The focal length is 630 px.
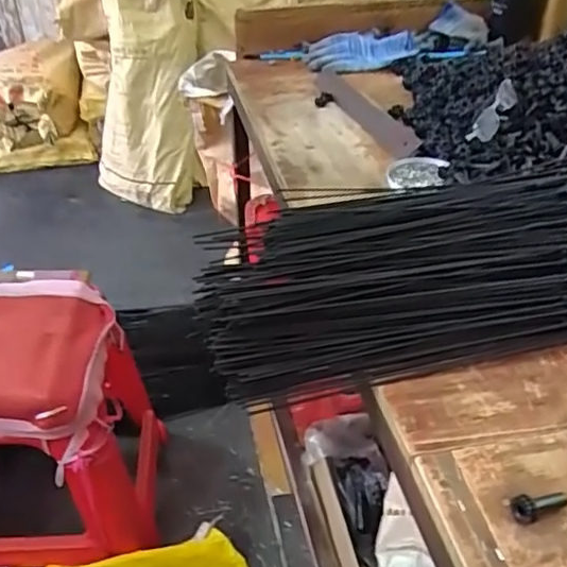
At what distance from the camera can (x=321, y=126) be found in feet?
2.98

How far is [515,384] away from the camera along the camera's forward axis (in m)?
0.53

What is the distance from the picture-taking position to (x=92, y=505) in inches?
41.12

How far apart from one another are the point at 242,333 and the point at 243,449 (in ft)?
2.92

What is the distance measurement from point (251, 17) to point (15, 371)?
27.74 inches

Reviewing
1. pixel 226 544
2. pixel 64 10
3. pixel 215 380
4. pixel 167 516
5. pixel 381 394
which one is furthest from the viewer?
pixel 64 10

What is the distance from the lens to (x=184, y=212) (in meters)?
2.06

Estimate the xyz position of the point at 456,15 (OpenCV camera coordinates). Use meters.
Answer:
(0.303, -0.473, 1.149)

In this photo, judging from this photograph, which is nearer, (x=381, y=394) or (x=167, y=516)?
(x=381, y=394)

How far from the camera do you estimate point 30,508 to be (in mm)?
1509

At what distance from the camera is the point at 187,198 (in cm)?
211.2

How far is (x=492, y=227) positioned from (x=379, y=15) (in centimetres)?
65.6

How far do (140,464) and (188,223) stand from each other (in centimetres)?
94.3

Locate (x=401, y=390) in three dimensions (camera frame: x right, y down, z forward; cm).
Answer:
(9.6, 8.8, 52.2)

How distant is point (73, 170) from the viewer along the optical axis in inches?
89.18

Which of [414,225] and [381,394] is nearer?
[381,394]

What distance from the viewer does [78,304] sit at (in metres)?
1.02

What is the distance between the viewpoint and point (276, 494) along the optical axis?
1.27 metres

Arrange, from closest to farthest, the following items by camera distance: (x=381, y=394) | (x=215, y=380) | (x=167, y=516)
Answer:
(x=381, y=394) < (x=167, y=516) < (x=215, y=380)

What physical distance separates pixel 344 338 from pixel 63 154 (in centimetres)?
200.2

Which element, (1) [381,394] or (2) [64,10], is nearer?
(1) [381,394]

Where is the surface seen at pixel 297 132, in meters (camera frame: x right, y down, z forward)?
(0.020, -0.215, 0.907)

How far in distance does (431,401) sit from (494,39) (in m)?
0.83
